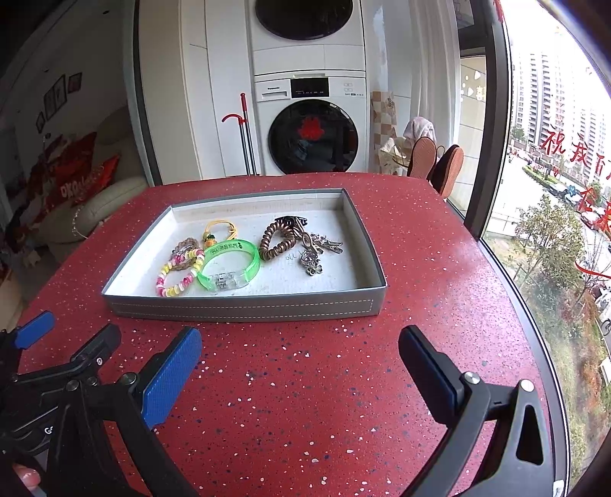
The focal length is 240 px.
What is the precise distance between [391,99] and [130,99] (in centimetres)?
144.4

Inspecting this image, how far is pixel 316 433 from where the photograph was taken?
127mm

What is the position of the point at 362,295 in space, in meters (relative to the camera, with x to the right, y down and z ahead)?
(0.051, 0.027, 0.183)

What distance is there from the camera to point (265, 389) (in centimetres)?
15.6

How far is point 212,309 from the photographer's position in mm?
192

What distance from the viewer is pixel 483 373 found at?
0.136m

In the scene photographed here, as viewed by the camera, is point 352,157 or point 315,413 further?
point 352,157

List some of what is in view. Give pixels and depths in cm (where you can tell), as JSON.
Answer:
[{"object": "red speckled tabletop", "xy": [306, 382], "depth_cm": 15.9}, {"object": "translucent green bangle", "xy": [229, 268]}, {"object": "grey tray", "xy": [244, 308], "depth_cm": 19.0}]

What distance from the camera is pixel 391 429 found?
0.122 meters

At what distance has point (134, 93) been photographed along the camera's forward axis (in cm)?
75.2

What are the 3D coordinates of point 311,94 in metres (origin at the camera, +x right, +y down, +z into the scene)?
(0.064, -0.864, 0.999)

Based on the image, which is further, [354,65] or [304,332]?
[354,65]

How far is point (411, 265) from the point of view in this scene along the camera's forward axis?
251 millimetres

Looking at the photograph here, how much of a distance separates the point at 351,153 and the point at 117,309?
127.8cm

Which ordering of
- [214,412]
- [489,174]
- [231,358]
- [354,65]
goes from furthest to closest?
[354,65]
[489,174]
[231,358]
[214,412]

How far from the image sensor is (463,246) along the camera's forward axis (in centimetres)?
26.9

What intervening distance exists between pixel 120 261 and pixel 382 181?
0.520 meters

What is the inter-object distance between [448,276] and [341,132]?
1137mm
